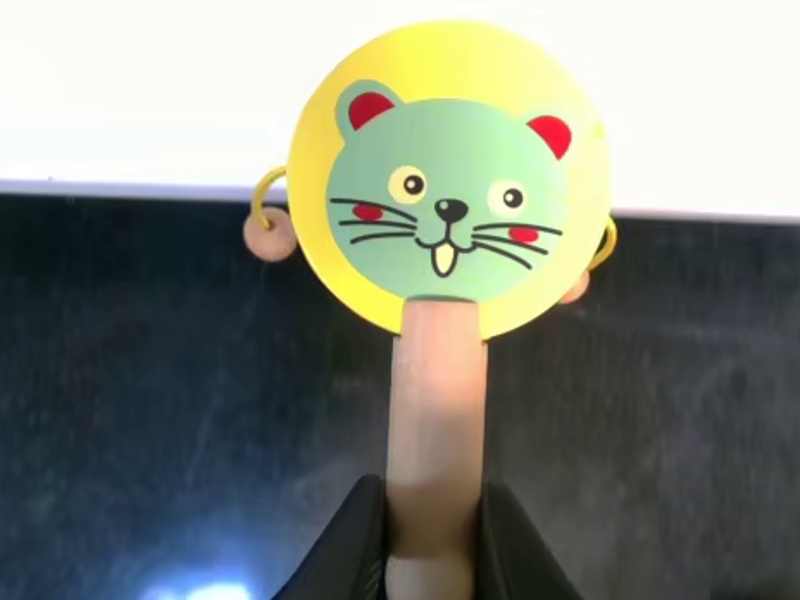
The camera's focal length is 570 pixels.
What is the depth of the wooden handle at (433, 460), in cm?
8.6
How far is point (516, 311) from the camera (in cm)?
8.8
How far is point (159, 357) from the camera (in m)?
0.24
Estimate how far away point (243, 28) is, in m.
0.17
